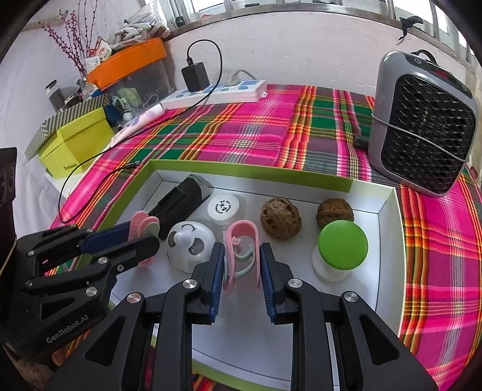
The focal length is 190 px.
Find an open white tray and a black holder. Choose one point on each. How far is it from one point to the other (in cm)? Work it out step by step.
Open white tray: at (388, 210), depth ≈ 10.9 cm
Black holder: at (181, 201), depth ≈ 15.8 cm
Difference across the image ≈ 16.6 cm
Depth difference = 15.8 - 10.9 = 4.9 cm
Total distance = √(difference across the image² + depth difference²) = √(16.6² + 4.9²) = 17.3 cm
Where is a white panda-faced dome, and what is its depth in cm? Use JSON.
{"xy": [188, 247], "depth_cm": 12.9}
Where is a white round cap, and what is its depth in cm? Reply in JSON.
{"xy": [223, 207], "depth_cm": 14.6}
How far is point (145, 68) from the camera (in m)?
0.382
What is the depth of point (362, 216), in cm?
13.3
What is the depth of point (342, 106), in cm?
26.1
